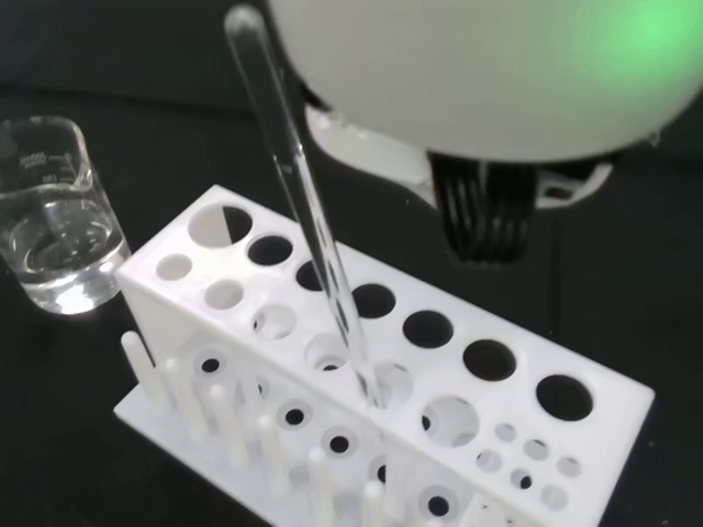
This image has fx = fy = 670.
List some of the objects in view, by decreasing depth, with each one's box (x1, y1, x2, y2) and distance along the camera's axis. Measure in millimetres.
- glass beaker: [0, 116, 130, 314]; 376 mm
- white test tube rack: [115, 187, 654, 527]; 255 mm

